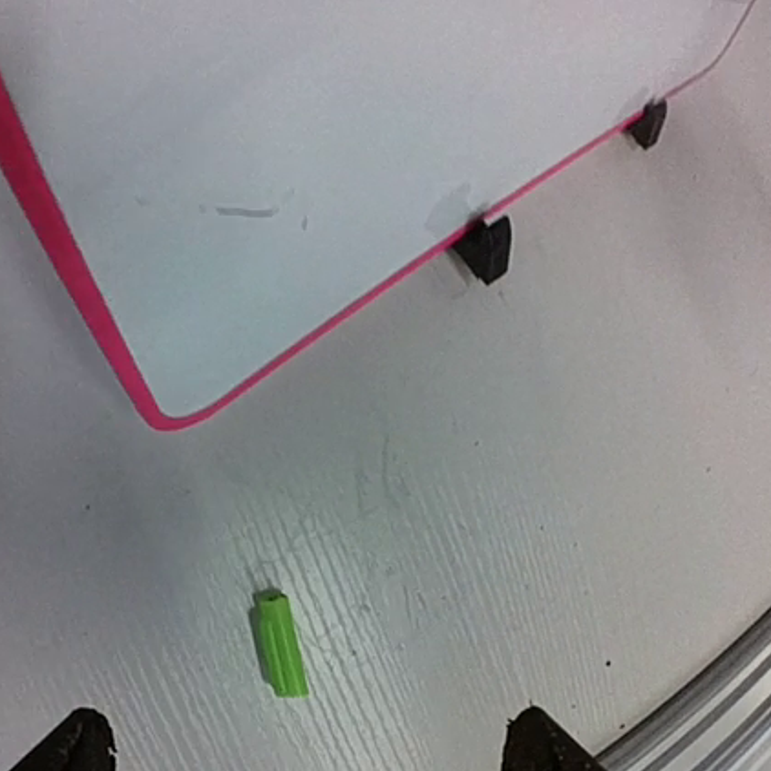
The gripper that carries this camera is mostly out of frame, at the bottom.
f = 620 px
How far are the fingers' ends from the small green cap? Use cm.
13.7 cm
